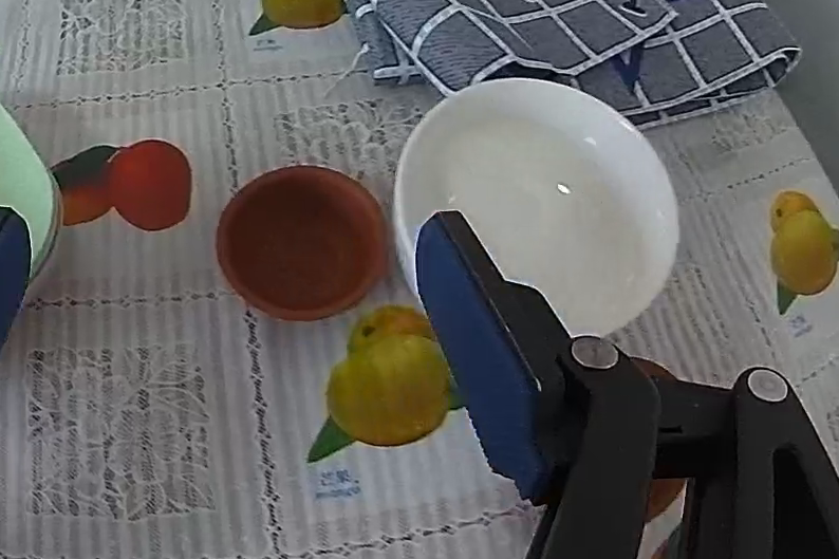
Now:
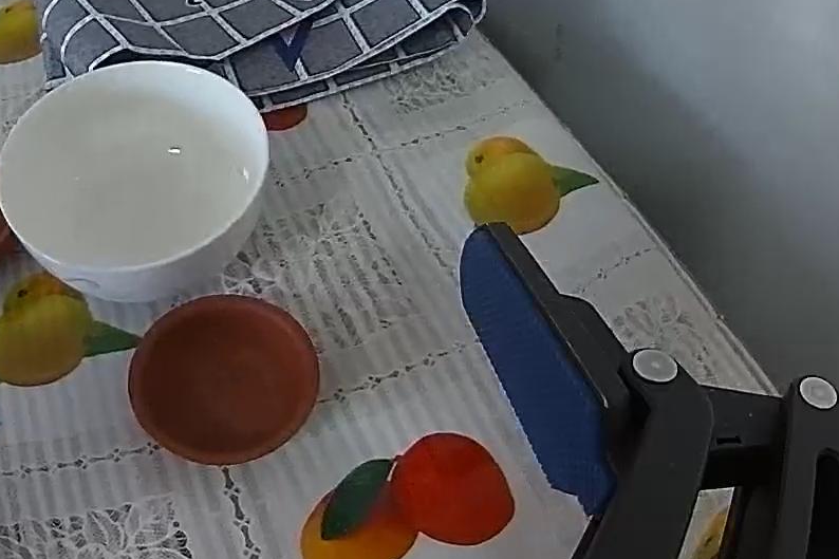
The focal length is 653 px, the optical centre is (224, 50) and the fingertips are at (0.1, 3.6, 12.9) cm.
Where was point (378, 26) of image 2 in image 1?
[711, 61]
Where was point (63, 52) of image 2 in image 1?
[418, 44]
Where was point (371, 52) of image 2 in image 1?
[706, 88]
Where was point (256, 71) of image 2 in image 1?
[599, 89]
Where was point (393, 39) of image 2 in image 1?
[727, 79]
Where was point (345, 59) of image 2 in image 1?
[682, 91]
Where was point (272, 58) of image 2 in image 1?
[613, 77]
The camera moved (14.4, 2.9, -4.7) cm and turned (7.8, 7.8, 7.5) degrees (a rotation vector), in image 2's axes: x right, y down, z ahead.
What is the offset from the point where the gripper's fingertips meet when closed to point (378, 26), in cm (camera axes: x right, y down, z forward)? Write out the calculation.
Same point in image 1: (711, 61)
Lens distortion: too large to triangulate
Depth by eye ~ 37.3 cm
Right of the camera ~ 9.0 cm
Down from the camera ~ -1.4 cm
Offset = (right, down, depth) - fingertips = (9.0, -1.4, 37.3) - (0.1, 3.6, 12.9) = (8.9, -5.0, 24.4) cm
Would the fingertips close on that exact spot? no
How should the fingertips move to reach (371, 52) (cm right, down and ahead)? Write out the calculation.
Same point in image 1: (706, 88)
Lens distortion: too large to triangulate
Depth by eye ~ 36.4 cm
Right of the camera = (x - centre x) * depth / focal length = (371 - 224) * 36.4 / 653 = 8.2 cm
Down from the camera = (y - centre y) * depth / focal length = (52 - 50) * 36.4 / 653 = 0.1 cm
Offset = (right, down, depth) - fingertips = (8.2, 0.1, 36.4) - (0.1, 3.6, 12.9) = (8.1, -3.5, 23.5) cm
Would the fingertips close on that exact spot? no
